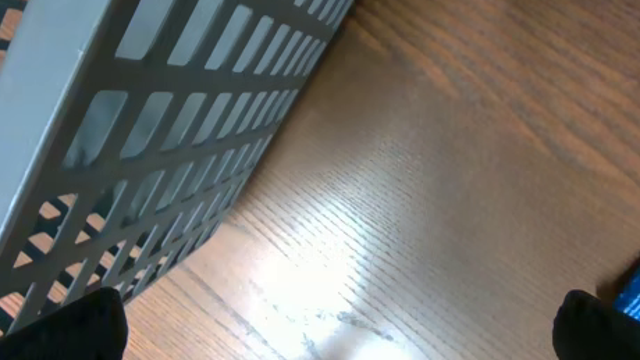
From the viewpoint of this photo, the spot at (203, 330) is 0.411 m away.
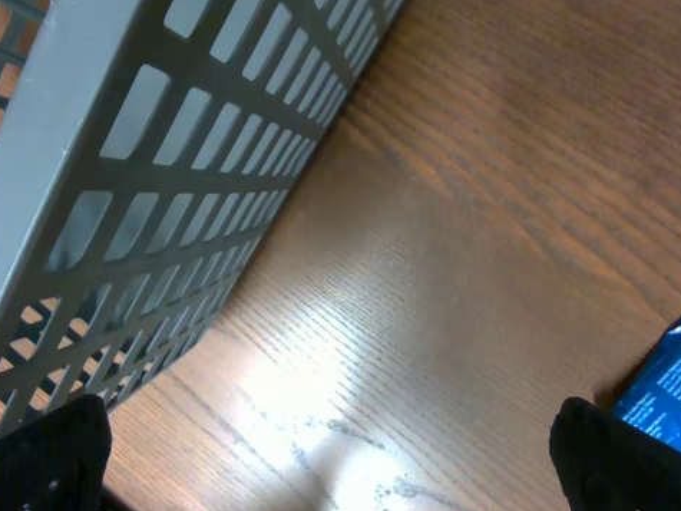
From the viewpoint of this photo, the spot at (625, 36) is 0.296 m away.
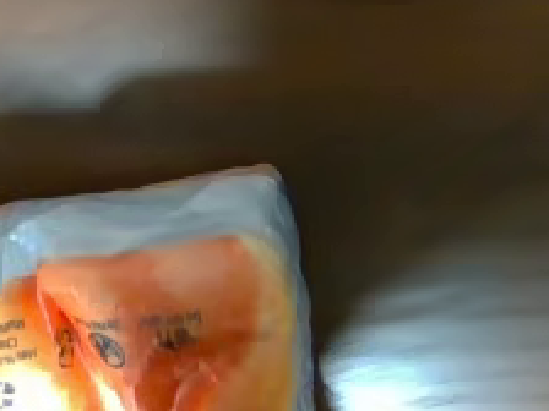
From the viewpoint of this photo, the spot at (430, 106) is 0.089 m away.
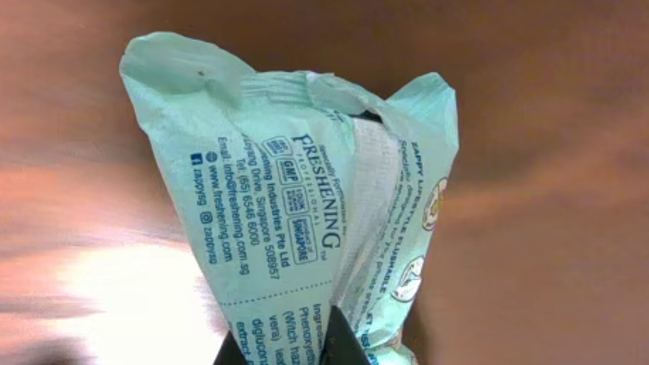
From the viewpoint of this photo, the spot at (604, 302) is 0.159 m away.
